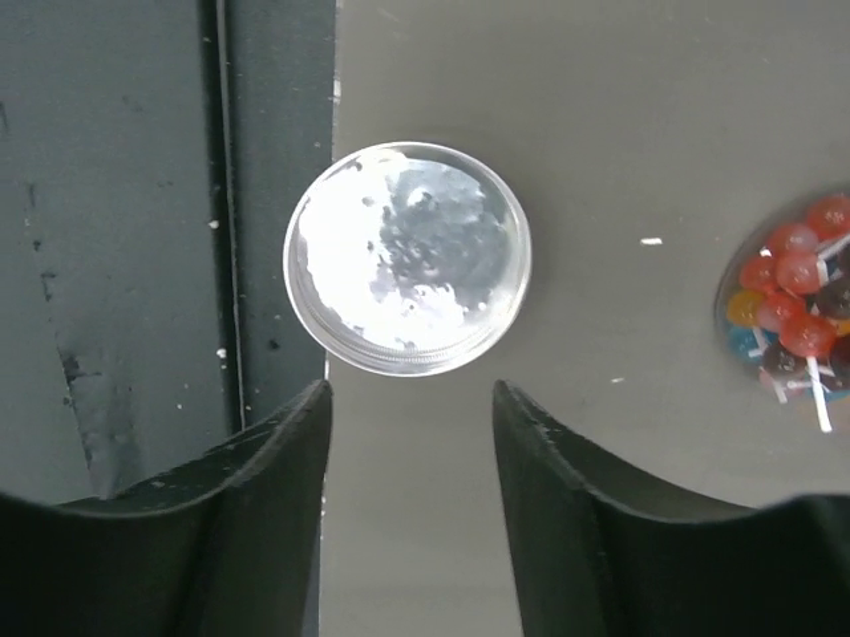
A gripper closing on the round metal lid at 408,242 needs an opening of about 89 mm.
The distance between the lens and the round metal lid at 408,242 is 190 mm.
